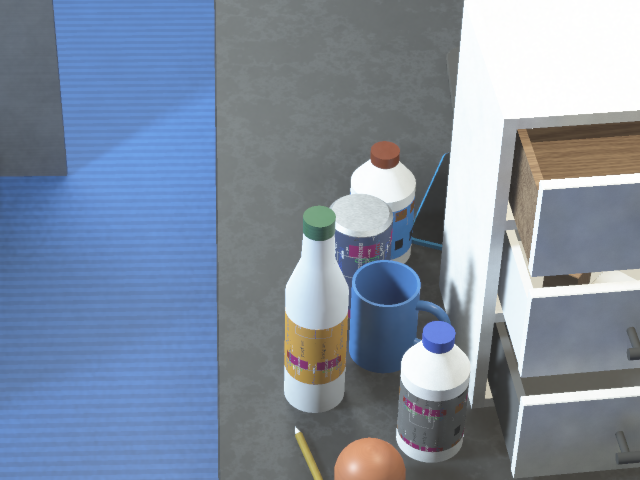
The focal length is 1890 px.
Query: Tell me the distance from the viewpoint to the mug at pixel 386,315.
Result: 1.85 m
Query: The bottle at pixel 316,319 — depth?
Result: 1.77 m
Query: Relative to the camera, is the point at 144,438 farther off than the point at 178,127? Return a boolean.
Result: False
